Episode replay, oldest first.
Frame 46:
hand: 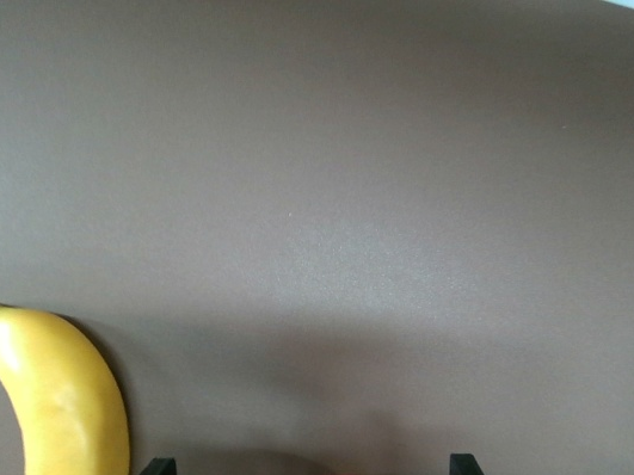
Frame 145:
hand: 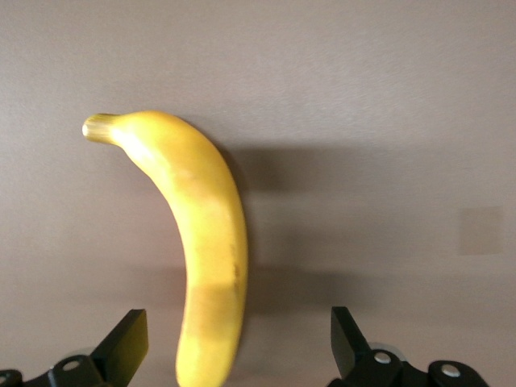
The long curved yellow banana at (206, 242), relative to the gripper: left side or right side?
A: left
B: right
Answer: A: left
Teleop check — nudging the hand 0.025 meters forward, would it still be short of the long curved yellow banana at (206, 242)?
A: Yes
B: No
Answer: B: No
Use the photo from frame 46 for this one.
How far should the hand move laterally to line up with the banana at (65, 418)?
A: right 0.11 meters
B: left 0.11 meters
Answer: B: left 0.11 meters
